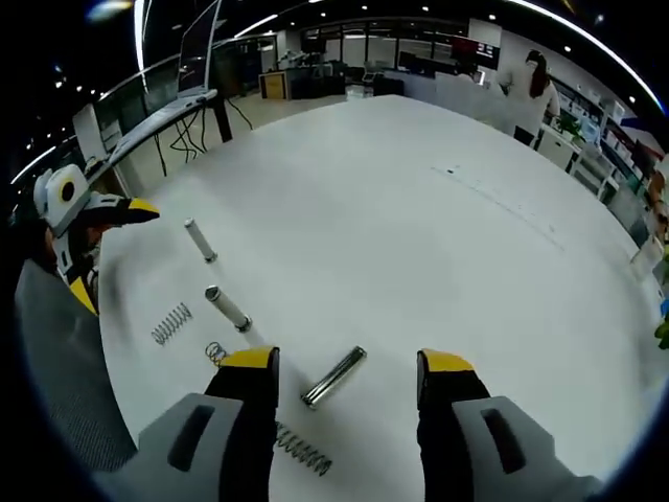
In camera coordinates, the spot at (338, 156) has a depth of 36.7 centimeters.
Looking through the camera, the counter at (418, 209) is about 27.1 centimeters away.
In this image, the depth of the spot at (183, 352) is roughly 15.3 centimeters.
